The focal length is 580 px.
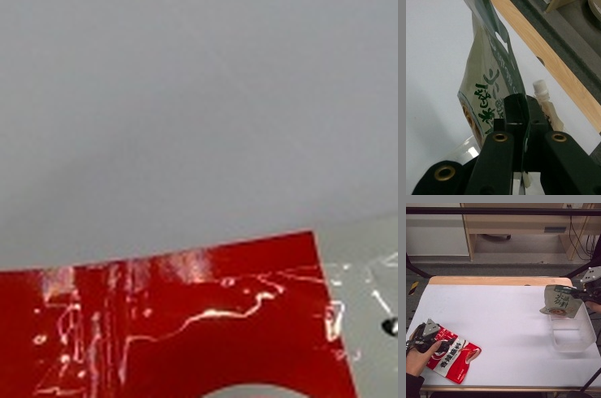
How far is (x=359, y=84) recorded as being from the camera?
0.198 meters

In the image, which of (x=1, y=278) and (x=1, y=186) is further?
(x=1, y=186)

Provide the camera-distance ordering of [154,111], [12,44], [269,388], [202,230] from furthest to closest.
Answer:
[12,44] > [154,111] > [202,230] > [269,388]

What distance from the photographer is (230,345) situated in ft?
0.480

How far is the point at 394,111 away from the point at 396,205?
36 mm

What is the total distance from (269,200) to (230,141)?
1.03 inches

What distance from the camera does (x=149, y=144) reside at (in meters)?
0.194

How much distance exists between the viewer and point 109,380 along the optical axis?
0.144 meters

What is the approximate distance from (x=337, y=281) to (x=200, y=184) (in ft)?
0.176

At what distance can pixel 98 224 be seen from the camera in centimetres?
18.0

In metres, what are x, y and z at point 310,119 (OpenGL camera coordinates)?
(0.036, 0.026, -0.192)

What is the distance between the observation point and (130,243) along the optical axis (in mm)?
175

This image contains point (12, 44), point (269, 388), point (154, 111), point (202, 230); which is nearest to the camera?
point (269, 388)

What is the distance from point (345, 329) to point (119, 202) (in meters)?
0.078

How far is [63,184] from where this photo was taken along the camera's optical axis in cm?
18.9

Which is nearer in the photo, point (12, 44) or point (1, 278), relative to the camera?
point (1, 278)

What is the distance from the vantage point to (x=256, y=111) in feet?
0.644

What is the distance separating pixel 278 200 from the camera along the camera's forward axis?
0.583ft

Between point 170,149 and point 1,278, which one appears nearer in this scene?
point 1,278

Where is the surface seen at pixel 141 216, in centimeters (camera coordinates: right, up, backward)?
(-1.8, -0.5, -18.0)

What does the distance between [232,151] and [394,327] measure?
2.89 inches

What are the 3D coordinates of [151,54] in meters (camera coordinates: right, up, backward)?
(-0.018, 0.054, -0.216)
